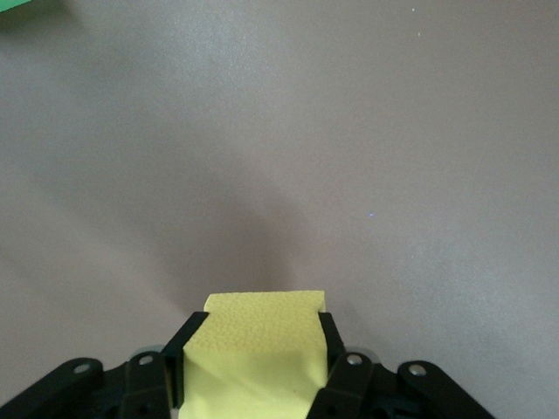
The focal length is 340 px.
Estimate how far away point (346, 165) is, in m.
0.22
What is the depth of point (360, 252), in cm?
22.3
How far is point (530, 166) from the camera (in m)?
0.21
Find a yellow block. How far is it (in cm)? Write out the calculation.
Location: (255, 357)
Opposite edges: (184, 354), (326, 354)
Apparent span = 326 - 184 = 142 px
Real span ≈ 5.4 cm
Depth = focal length · real span / apparent span = 340 · 5.4 / 142 = 12.9 cm
